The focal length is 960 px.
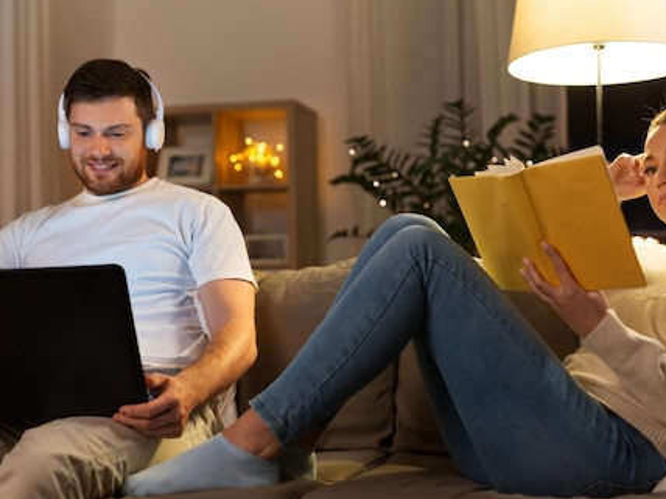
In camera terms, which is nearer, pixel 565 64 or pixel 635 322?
pixel 635 322

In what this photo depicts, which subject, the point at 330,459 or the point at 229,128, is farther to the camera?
the point at 229,128

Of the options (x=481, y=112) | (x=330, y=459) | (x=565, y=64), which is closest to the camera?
(x=330, y=459)

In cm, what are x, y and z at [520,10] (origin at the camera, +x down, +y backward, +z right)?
(-58, -231, 46)

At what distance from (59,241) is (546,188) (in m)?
1.00

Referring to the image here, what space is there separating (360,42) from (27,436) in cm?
278

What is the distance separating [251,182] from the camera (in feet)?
12.6

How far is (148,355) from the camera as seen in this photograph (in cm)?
170

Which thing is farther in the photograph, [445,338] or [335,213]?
[335,213]

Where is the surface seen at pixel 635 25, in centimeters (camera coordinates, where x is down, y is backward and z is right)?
(-50, -213, 68)

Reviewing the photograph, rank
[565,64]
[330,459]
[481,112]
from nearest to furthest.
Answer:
[330,459] < [565,64] < [481,112]

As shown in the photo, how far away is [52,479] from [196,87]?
9.73 ft

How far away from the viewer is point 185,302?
69.8 inches

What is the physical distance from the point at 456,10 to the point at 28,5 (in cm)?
162

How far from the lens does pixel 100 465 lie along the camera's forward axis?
139 centimetres

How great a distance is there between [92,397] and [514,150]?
2452 millimetres

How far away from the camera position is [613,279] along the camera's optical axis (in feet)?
4.28

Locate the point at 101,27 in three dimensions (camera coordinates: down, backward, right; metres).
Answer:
(-0.96, -4.14, -0.99)

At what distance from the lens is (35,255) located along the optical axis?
1.88 meters

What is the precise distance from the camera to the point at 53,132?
370 centimetres

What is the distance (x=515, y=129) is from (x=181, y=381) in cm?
240

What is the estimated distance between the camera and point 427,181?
3489 millimetres

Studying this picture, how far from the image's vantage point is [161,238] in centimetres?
179
